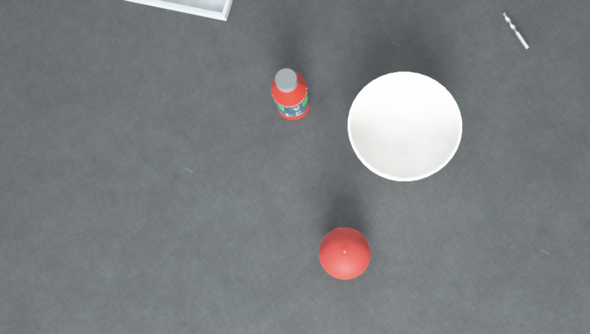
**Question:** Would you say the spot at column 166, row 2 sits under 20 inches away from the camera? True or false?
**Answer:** False.

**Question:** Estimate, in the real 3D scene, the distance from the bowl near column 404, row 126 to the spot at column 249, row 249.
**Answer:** 11.7 inches.

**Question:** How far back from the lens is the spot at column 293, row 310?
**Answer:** 30.5 inches.

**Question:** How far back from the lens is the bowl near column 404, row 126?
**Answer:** 31.9 inches.

